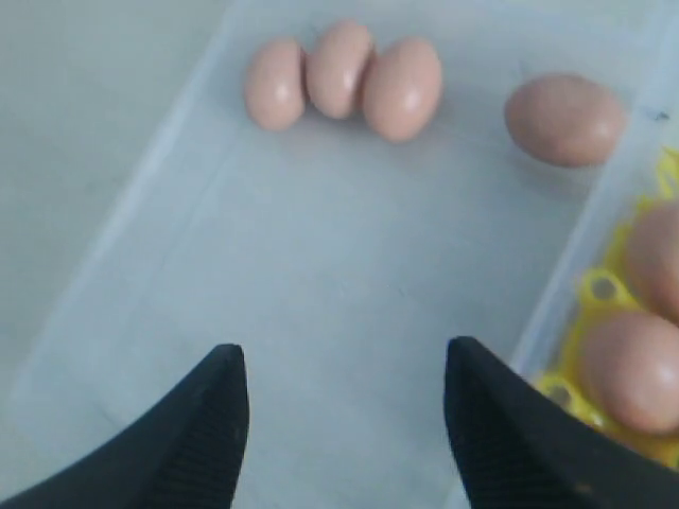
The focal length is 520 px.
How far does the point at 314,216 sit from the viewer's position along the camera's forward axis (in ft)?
1.104

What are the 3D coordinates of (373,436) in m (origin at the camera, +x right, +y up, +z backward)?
(0.020, -0.110, -0.286)

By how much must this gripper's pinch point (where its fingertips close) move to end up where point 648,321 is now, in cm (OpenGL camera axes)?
(11.4, 0.1, -7.6)

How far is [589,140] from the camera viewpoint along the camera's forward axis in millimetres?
246

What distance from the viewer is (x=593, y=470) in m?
0.067

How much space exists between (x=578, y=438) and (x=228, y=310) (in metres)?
0.284

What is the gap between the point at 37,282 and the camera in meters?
0.405

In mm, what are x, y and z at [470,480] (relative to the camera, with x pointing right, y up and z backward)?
(26, -48, -103)

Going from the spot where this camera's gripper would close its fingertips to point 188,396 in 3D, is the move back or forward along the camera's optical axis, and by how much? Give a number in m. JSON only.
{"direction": "back", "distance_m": 0.028}

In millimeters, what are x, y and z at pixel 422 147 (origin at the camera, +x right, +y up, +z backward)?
(53, 53, -324)

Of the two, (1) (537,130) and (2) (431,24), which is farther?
(2) (431,24)

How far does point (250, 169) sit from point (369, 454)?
0.652ft

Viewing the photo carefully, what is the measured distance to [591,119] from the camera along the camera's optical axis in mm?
244

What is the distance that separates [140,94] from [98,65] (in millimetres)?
62

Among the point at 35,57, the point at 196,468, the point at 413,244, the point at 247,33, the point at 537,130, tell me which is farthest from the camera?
the point at 35,57

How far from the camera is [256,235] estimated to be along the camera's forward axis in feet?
1.141

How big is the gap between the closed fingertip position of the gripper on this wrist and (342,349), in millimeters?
189

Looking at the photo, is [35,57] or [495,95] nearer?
[495,95]

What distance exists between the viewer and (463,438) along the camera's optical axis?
0.106 meters

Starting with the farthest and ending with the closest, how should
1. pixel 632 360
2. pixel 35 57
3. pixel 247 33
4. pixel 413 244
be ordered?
pixel 35 57 > pixel 247 33 > pixel 413 244 > pixel 632 360

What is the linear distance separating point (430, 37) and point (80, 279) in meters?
0.303

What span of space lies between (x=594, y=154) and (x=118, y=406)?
0.322m

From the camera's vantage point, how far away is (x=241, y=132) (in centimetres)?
37.6

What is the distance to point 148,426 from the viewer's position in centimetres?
8.3

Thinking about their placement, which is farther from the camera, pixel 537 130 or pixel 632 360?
pixel 537 130

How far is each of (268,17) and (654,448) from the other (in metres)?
0.358

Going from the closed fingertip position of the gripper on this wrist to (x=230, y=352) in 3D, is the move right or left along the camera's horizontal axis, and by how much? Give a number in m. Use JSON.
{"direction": "left", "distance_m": 0.024}
